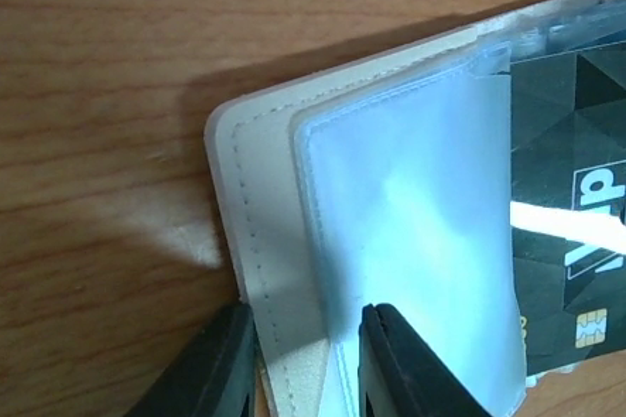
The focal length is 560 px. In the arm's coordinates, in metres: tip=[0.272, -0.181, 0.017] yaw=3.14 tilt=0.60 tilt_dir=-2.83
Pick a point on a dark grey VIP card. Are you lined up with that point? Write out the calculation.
Dark grey VIP card: at (606, 116)
Spot straight below the gripper: (293, 328)
Error right in the image ≈ 0.075 m
Error up in the image ≈ 0.030 m
Image right, in the arm's axes = (cos(yaw), sin(yaw)) = (cos(3.14), sin(3.14)) = (-1.000, 0.002)
Image up, in the arm's axes = (-sin(yaw), cos(yaw)) = (-0.002, -1.000)
Move = error right · image right + error up · image up = 0.075 · (-1.000, 0.002) + 0.030 · (-0.002, -1.000) = (-0.075, -0.030) m
New position = tip + move = (0.272, -0.181) + (-0.075, -0.030) = (0.197, -0.211) m
Length of the move = √((-0.075)² + (-0.030)²) = 0.081 m
Lined up (within 0.02 m)? 0.081 ≥ 0.02, so no
